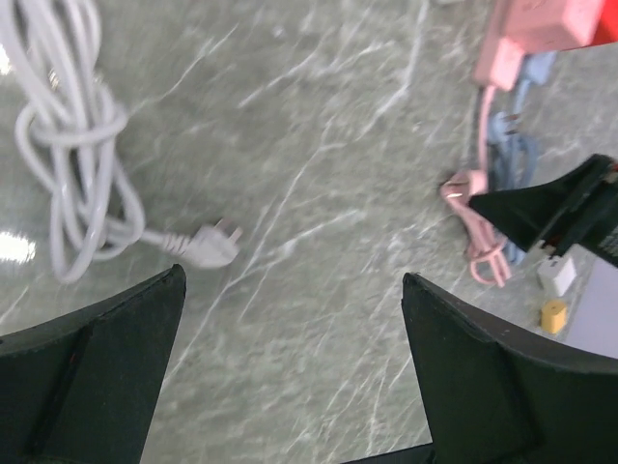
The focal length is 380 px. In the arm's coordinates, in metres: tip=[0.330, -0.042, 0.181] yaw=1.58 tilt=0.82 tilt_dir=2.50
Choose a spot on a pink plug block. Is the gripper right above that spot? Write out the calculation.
Pink plug block: at (542, 24)
Going straight down, the gripper lands at: (180, 208)
Error right in the picture ≈ 0.333 m
Error up in the picture ≈ 0.160 m
Picture right, in the arm's axes = (cos(yaw), sin(yaw)) = (cos(1.58), sin(1.58)) = (-0.009, 1.000)
Picture up, in the arm's axes = (-sin(yaw), cos(yaw)) = (-1.000, -0.009)
Move = error right * picture right + error up * picture up = 0.333 * (-0.009, 1.000) + 0.160 * (-1.000, -0.009) = (-0.163, 0.332) m
Target = tip + move = (0.330, -0.042) + (-0.163, 0.332) = (0.167, 0.290) m
Distance to move = sqrt((-0.163)^2 + 0.332^2) = 0.370 m
Lined up (within 0.02 m)? 0.370 >= 0.02, so no
